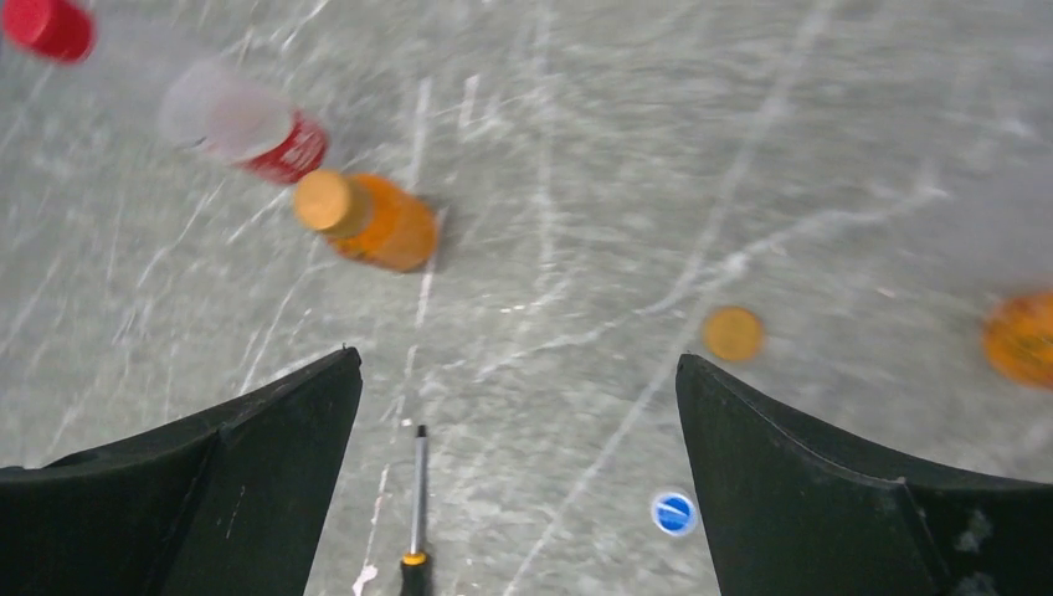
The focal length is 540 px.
The arm must reach the orange bottle cap at pixel (330, 199), starting from the red cap at pixel (49, 25); which direction across the image is that, left or right?
Right
To set a cup at the far left of the pair in the image, next to which object should it go, the orange bottle cap at pixel (330, 199) or the red cap at pixel (49, 25)?
The red cap
Rotating the picture 90 degrees counterclockwise, which would sit farther right, the orange bottle cap at pixel (330, 199) or the red cap at pixel (49, 25)?
The orange bottle cap
